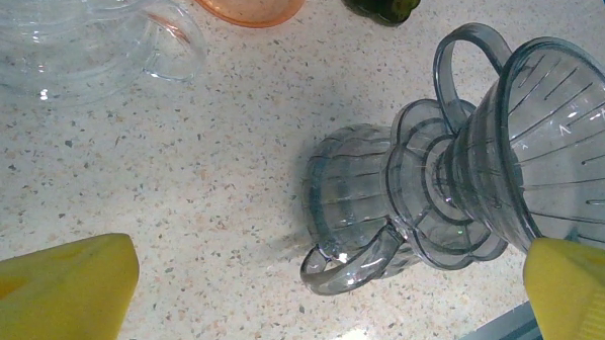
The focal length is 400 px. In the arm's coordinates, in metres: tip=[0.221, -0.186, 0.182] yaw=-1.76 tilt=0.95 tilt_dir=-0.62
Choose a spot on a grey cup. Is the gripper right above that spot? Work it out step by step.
Grey cup: at (354, 190)
Spot straight below the gripper: (186, 257)
Offset right in the picture ≈ 0.080 m
Offset up in the picture ≈ 0.039 m
Picture right, in the arm's axes = (cos(yaw), sin(yaw)) = (cos(-1.76), sin(-1.76)) = (-0.188, -0.982)
Picture up, in the arm's axes = (-sin(yaw), cos(yaw)) = (0.982, -0.188)
Move = offset right · picture right + offset up · picture up = 0.080 · (-0.188, -0.982) + 0.039 · (0.982, -0.188) = (0.023, -0.086) m
Goal = tip + move = (0.221, -0.186) + (0.023, -0.086) = (0.244, -0.272) m
Distance to move = √(0.023² + (-0.086)²) = 0.089 m
Lined up (within 0.02 m)? 0.089 ≥ 0.02, so no
